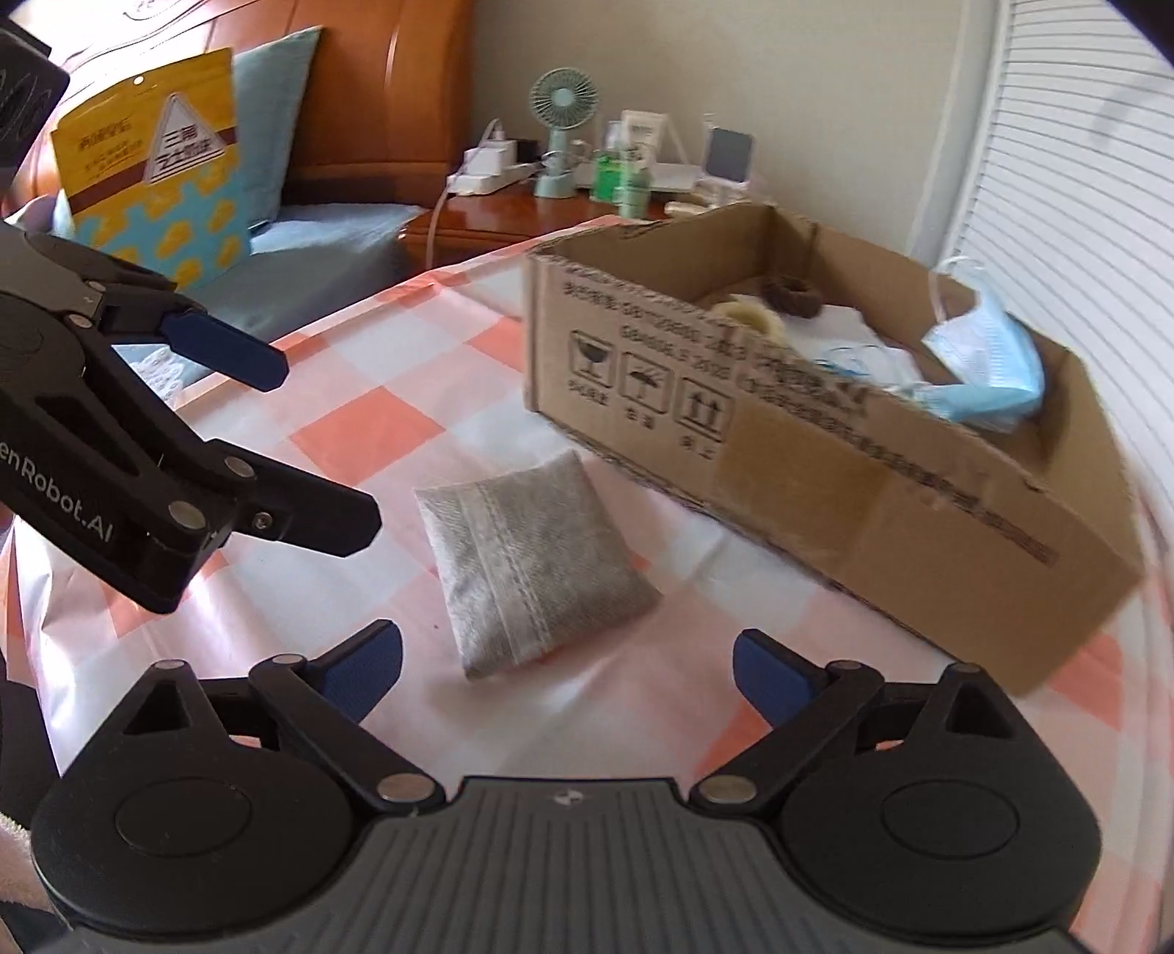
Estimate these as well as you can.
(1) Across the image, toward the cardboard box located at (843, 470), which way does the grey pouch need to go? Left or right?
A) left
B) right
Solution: B) right
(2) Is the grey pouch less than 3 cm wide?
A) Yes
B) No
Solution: B) No
